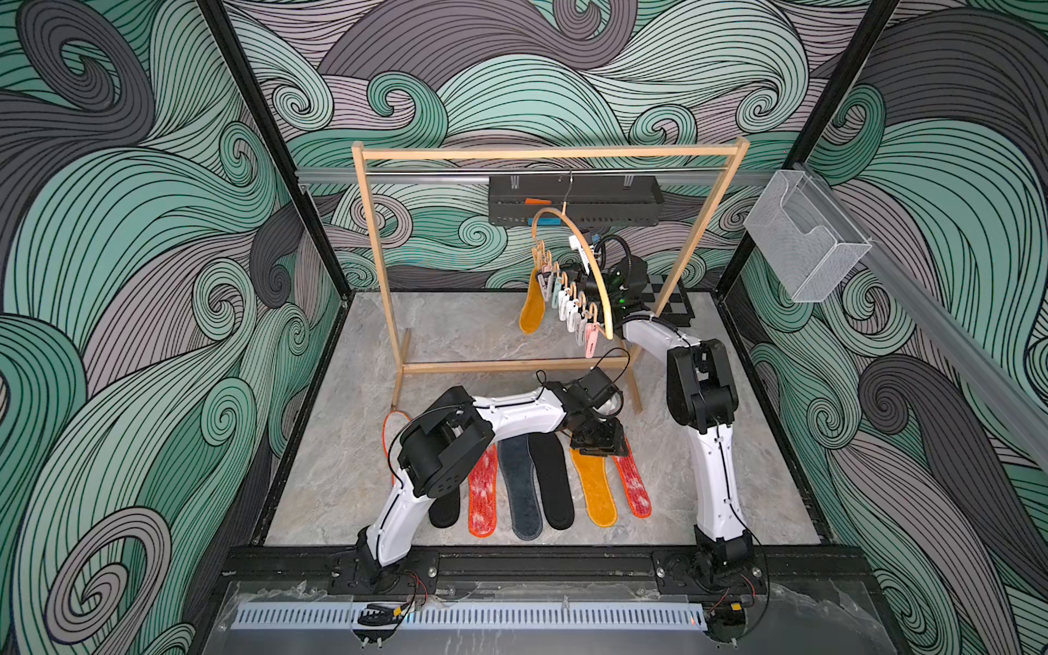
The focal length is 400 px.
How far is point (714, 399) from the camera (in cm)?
63.0
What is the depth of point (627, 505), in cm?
81.7
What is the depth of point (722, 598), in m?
0.721
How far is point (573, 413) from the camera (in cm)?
67.4
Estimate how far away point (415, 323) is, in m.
1.158
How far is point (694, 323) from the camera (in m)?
1.152
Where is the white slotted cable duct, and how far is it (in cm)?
(674, 613), 71.3 cm
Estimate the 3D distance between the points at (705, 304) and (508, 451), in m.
0.761
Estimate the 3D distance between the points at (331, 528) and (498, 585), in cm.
35.7
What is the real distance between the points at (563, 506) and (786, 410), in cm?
62.4
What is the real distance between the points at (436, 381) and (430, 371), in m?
0.029
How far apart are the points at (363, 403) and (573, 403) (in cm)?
57.8
